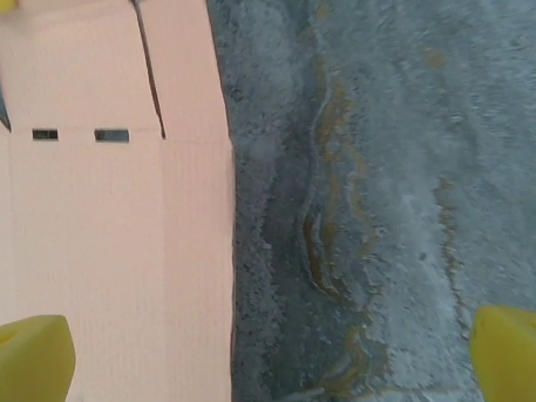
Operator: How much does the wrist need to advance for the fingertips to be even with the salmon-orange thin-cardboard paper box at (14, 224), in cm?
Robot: 10.3 cm
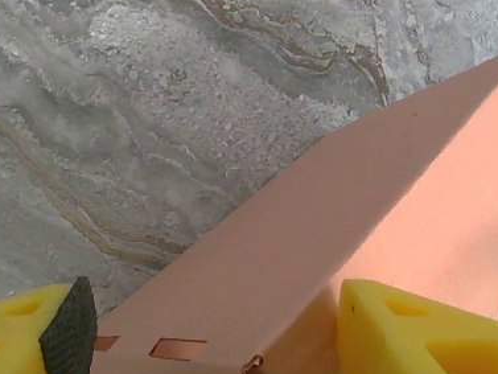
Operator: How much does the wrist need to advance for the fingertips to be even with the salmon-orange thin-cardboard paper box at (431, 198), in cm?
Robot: 3.0 cm
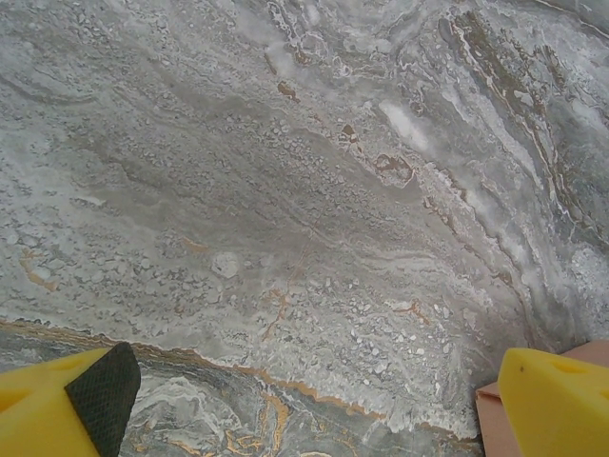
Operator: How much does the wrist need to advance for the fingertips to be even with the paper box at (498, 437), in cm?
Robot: 4.4 cm
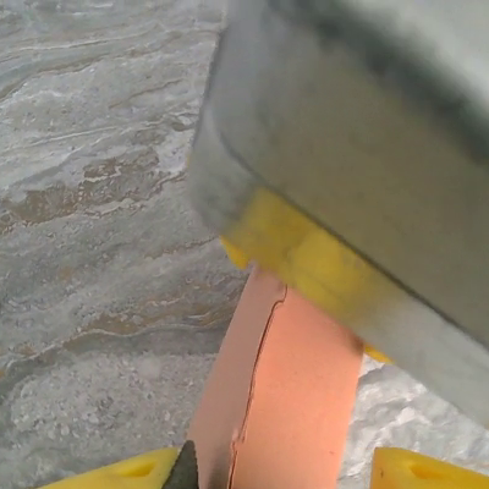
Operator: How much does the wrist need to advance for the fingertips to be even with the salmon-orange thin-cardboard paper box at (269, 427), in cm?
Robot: 2.9 cm
